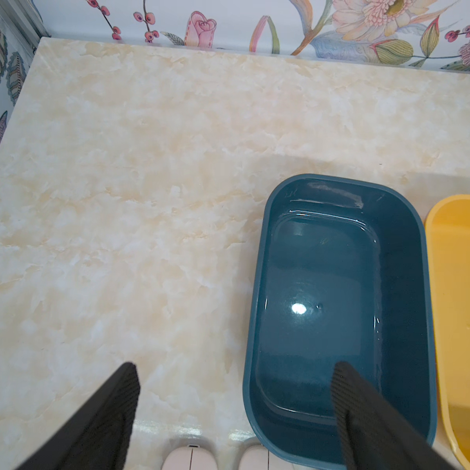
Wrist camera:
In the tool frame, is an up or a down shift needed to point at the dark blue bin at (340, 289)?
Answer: down
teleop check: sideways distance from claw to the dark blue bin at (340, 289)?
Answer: right by 12.1 centimeters
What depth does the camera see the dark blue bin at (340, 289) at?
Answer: 30.9 centimeters
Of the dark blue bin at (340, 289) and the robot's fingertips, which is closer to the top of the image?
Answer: the dark blue bin at (340, 289)
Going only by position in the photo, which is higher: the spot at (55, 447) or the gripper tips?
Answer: the gripper tips
